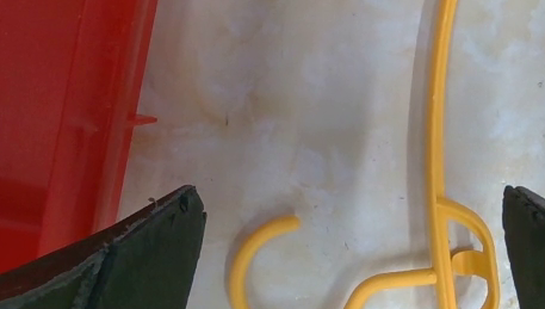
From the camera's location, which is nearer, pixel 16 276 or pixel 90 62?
pixel 16 276

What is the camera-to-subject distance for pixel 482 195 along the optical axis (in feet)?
0.716

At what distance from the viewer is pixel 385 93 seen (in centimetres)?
21.8

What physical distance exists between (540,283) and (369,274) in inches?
4.66

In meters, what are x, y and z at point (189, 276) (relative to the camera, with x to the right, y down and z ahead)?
(-0.021, 0.032, 0.144)

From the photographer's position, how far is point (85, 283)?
9.1 cm

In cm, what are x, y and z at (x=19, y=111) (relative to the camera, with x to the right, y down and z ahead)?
(-10.2, -1.8, 22.8)

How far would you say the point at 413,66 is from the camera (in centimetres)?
21.5

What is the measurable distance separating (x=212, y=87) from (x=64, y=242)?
0.092 metres

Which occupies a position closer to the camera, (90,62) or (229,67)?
(90,62)

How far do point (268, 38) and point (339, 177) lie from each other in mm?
66

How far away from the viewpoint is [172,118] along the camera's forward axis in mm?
226

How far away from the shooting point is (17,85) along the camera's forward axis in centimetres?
22.7

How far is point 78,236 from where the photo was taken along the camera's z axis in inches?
6.14

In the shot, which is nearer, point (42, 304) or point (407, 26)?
point (42, 304)

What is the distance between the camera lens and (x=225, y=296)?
23.2 centimetres

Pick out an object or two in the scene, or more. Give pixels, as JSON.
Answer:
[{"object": "yellow hanger", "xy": [434, 86]}]

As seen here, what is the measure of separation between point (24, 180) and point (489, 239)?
19.5 centimetres
